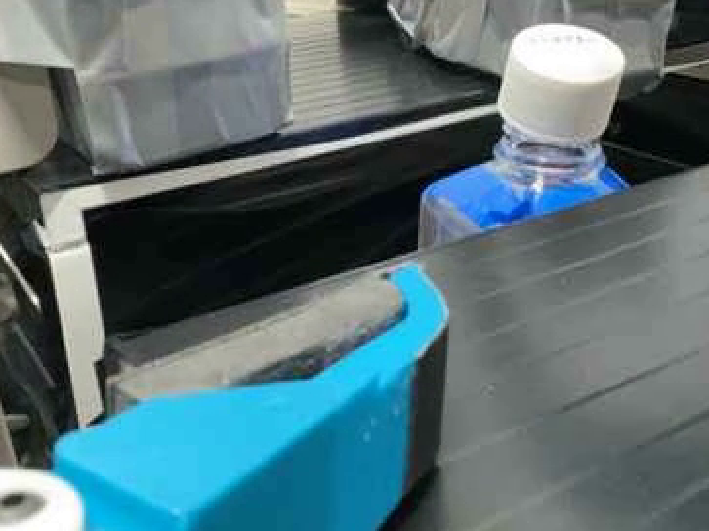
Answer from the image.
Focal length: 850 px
Taking the top-left corner as the origin, which would have the maximum y pixel coordinate, the small bottle @ x=547, y=166 or the white cap @ x=565, y=69?
Answer: the small bottle
A horizontal line sweeps up the photo from the bottom edge. Which of the white cap @ x=565, y=69 or the small bottle @ x=547, y=166 does it touch first?
Answer: the small bottle
Which side edge of the image, left or right, would the white cap @ x=565, y=69 reach first if pushed sideways along the shortest route out?
Answer: right
